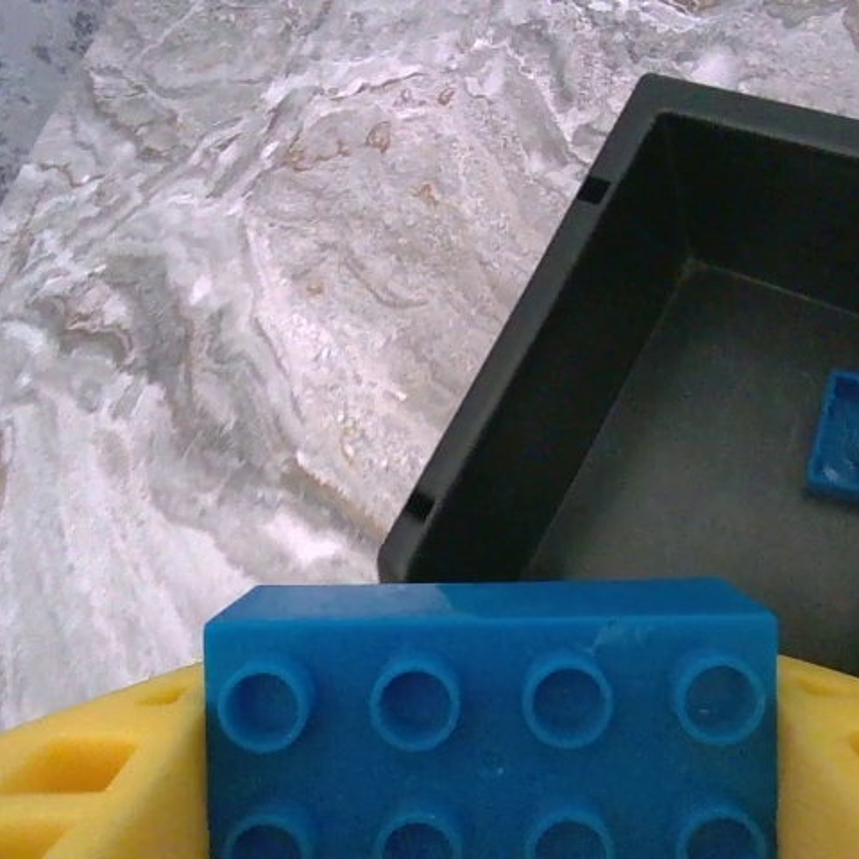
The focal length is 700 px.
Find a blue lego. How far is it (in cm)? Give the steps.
Pixel: (535, 720)
Endpoints: (208, 719), (775, 719)
Span in the image = 775 - 208 = 567 px
Actual span ≈ 5.9 cm
Distance from the camera = focal length · actual span / span in the image = 700 · 5.9 / 567 = 7.3 cm
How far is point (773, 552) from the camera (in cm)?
20.8
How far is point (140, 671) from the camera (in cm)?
28.6
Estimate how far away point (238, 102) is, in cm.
35.1
